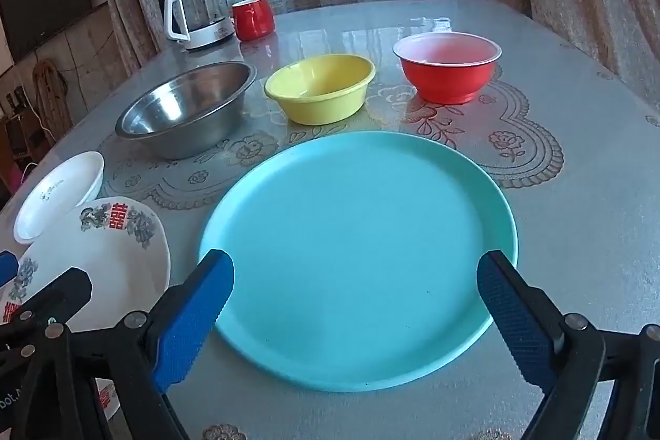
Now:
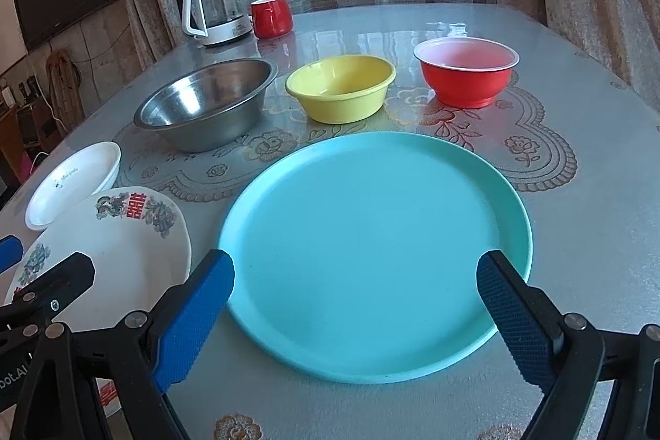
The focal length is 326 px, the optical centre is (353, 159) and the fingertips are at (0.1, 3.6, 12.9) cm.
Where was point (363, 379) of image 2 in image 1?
[347, 387]
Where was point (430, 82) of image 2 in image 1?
[411, 78]
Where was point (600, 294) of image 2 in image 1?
[590, 292]
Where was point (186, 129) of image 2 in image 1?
[167, 136]
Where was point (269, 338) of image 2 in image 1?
[251, 349]
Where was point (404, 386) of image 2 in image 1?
[388, 393]
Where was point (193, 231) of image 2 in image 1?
[174, 241]
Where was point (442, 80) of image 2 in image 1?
[424, 76]
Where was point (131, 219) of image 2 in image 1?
[114, 230]
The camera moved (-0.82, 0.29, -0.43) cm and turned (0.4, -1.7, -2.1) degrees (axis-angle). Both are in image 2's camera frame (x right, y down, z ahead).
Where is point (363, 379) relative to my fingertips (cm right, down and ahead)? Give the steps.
Same point in image 1: (347, 387)
Lens distortion: too large to triangulate
Depth by eye ~ 12.9 cm
Right of the camera ~ 0.5 cm
Down from the camera ~ 10.4 cm
Offset = (right, down, depth) - fingertips = (0.5, 10.4, 12.9) - (0.1, 3.6, 12.9) = (0.4, 6.8, 0.0) cm
Is that point where the fingertips would close? no
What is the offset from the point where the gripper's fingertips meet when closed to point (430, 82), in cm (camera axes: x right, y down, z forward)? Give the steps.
Same point in image 1: (411, 78)
Lens distortion: small
Corrected for the turn = (411, 78) rotated by (-0.4, 1.7, 2.1) degrees = (424, 82)
Parallax in x = 424 - 430 = -6 px, too small to triangulate
Depth by eye ~ 32.9 cm
Right of the camera ~ 8.1 cm
Down from the camera ~ -8.2 cm
Offset = (right, down, depth) - fingertips = (8.1, -8.2, 32.9) - (0.1, 3.6, 12.9) = (8.0, -11.8, 20.0) cm
Is that point where the fingertips would close? no
